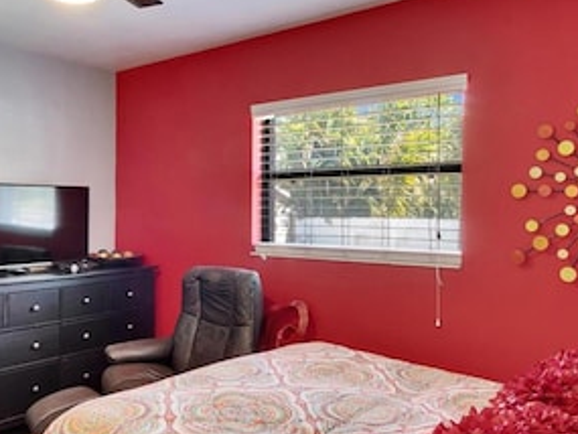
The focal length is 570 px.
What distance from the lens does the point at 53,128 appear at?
13.7ft

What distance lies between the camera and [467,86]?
2981 mm

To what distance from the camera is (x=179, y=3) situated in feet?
10.2

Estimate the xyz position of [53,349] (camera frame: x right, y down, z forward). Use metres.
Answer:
(-1.56, 0.87, 3.62)

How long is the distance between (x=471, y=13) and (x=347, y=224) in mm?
1321

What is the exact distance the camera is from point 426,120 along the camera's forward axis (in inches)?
125

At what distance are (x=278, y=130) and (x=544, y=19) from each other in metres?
1.65

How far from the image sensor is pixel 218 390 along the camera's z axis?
2.23m

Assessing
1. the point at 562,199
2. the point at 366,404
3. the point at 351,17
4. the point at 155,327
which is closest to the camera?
the point at 366,404

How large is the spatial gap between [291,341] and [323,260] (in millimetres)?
568

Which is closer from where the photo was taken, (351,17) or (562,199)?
(562,199)

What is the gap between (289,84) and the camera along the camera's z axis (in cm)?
364

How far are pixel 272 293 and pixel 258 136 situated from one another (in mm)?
1044

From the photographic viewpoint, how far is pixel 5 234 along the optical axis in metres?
3.67

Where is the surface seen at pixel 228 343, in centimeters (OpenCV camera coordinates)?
(-39, 78, 349)

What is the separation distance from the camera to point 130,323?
13.5ft

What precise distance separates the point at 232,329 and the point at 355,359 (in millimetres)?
1008

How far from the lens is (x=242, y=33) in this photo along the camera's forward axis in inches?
146

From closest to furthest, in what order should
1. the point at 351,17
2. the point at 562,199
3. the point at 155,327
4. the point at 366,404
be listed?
the point at 366,404 < the point at 562,199 < the point at 351,17 < the point at 155,327

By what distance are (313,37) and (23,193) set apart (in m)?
2.22

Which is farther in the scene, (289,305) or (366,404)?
(289,305)

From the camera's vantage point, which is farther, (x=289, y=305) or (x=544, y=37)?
(x=289, y=305)

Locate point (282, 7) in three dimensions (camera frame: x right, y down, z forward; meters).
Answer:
(-0.05, -1.20, 3.22)
